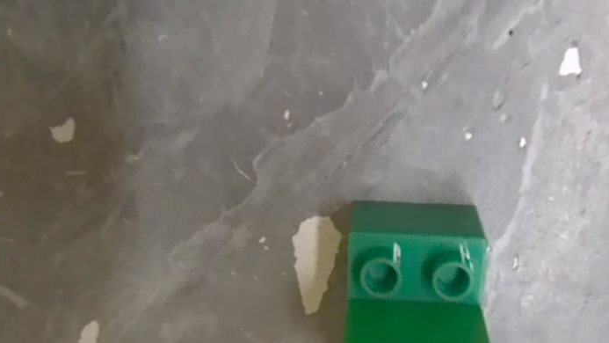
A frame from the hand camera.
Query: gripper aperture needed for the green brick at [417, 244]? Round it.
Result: The green brick at [417, 244]: about 2 centimetres.
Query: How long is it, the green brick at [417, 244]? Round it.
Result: I make the green brick at [417, 244] about 3 centimetres.
